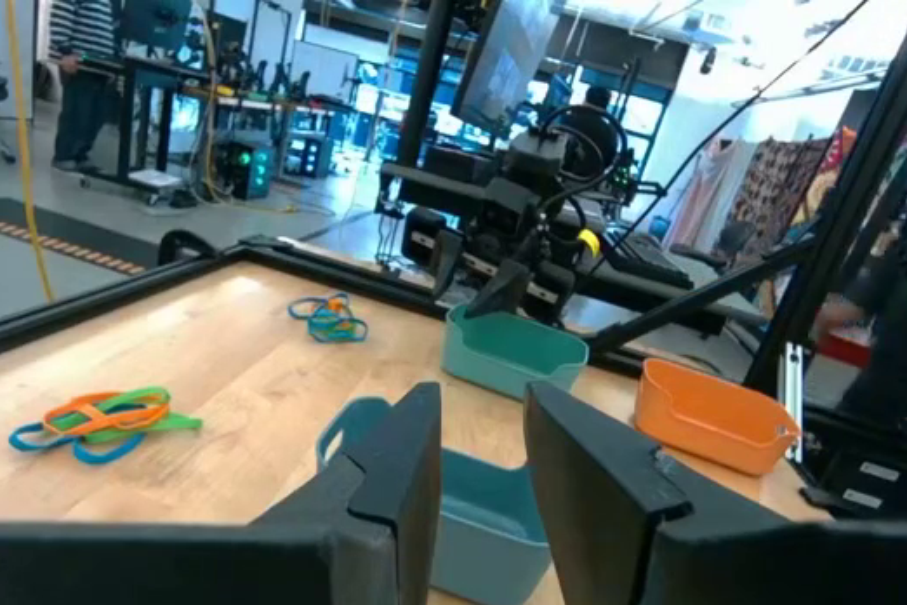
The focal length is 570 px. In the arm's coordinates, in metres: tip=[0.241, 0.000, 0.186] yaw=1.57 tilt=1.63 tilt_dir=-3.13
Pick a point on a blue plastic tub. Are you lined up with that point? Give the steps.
Blue plastic tub: at (492, 546)
Spot straight below the gripper: below the picture
Error right in the picture ≈ 0.060 m
Error up in the picture ≈ 0.151 m
Picture right, in the arm's axes = (cos(yaw), sin(yaw)) = (cos(1.57), sin(1.57)) = (0.001, 1.000)
Picture up, in the arm's axes = (-sin(yaw), cos(yaw)) = (-1.000, 0.001)
Move = error right · picture right + error up · picture up = 0.060 · (0.001, 1.000) + 0.151 · (-1.000, 0.001) = (-0.151, 0.060) m
New position = tip + move = (0.241, 0.000) + (-0.151, 0.060) = (0.090, 0.060) m
Distance to move = √((-0.151)² + 0.060²) = 0.162 m
Lined up (within 0.02 m)? 0.162 ≥ 0.02, so no
